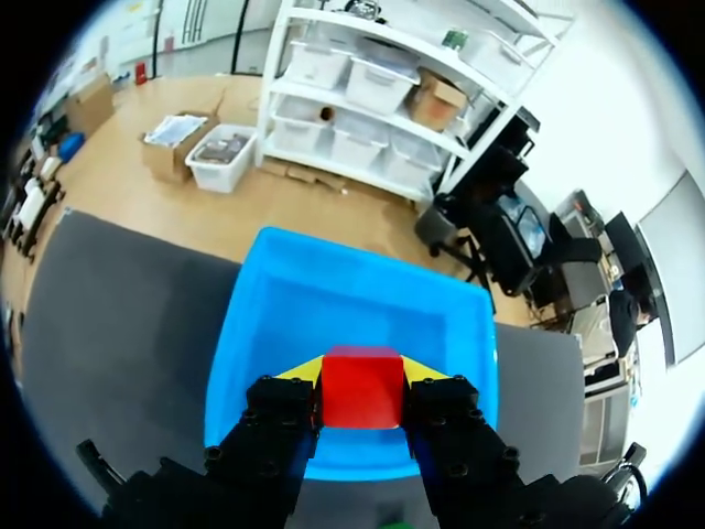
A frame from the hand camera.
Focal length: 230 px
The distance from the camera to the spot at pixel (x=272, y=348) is 0.188 meters.
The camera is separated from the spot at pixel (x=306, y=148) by 1.119 meters.
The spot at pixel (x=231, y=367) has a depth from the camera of 0.124 meters.
